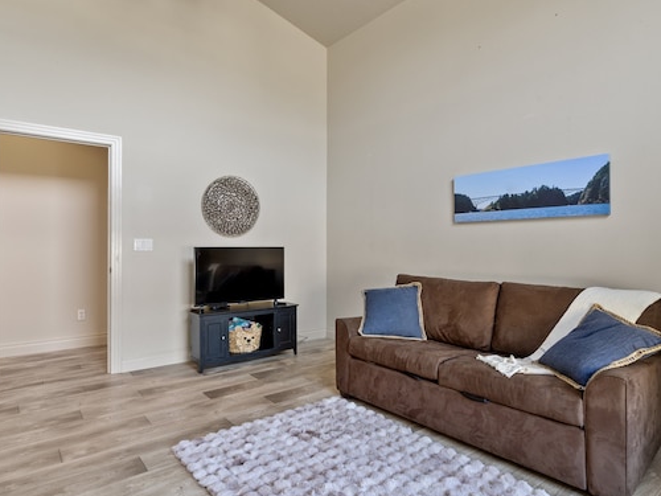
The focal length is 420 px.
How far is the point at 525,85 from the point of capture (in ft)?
10.1

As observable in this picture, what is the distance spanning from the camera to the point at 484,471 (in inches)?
77.4

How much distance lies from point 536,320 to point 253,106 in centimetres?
355

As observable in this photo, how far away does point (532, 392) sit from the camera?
194 cm

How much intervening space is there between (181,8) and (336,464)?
420 centimetres

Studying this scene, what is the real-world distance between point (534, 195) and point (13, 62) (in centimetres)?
407

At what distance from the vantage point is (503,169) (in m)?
3.22

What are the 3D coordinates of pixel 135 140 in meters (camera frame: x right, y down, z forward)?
(-1.74, -0.95, 3.89)

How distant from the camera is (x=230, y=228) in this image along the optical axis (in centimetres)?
437

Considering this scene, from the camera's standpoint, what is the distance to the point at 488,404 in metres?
2.13

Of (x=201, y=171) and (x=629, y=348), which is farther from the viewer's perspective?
(x=201, y=171)

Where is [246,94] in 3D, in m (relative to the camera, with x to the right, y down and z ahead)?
(-0.88, -1.63, 4.56)

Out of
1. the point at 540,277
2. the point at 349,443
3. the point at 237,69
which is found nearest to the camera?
the point at 349,443

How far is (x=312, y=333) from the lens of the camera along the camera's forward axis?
4996 mm

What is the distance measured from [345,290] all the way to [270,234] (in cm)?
106

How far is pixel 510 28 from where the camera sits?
10.5 feet

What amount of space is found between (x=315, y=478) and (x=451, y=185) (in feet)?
8.54

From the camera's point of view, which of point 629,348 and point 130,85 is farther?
point 130,85

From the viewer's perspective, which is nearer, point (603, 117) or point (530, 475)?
point (530, 475)

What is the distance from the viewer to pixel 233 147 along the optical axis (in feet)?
14.6

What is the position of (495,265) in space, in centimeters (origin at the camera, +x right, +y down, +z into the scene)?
(132, 14, 328)

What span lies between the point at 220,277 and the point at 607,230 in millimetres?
3159

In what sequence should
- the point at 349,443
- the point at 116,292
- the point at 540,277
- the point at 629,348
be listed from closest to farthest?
the point at 629,348
the point at 349,443
the point at 540,277
the point at 116,292
